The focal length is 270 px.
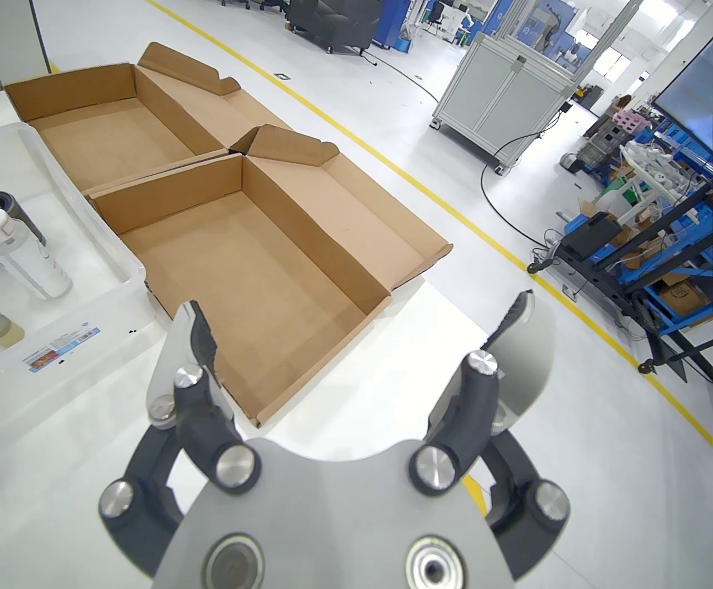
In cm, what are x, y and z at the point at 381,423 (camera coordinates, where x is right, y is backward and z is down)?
(4.1, -33.6, 17.9)

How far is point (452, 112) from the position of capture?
2.621 meters

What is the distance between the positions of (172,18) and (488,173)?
11.076ft

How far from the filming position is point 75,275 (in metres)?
0.311

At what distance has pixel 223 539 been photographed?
46 millimetres

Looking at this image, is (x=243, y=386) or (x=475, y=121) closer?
(x=243, y=386)

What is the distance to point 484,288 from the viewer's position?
5.029 ft

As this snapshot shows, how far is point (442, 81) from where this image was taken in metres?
4.222

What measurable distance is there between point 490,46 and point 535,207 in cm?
149.2

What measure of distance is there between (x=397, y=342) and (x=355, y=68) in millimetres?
3821

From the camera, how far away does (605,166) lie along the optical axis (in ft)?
12.316

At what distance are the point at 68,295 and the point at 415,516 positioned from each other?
0.427 m

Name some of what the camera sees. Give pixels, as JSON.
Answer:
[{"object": "tray", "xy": [128, 272]}]

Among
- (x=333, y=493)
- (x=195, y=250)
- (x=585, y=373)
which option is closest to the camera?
(x=333, y=493)

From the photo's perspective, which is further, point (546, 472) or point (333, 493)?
point (546, 472)

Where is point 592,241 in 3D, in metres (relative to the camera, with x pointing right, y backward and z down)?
(1.636, -1.682, -0.280)

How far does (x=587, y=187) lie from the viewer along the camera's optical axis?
357.2cm

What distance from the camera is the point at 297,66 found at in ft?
8.252
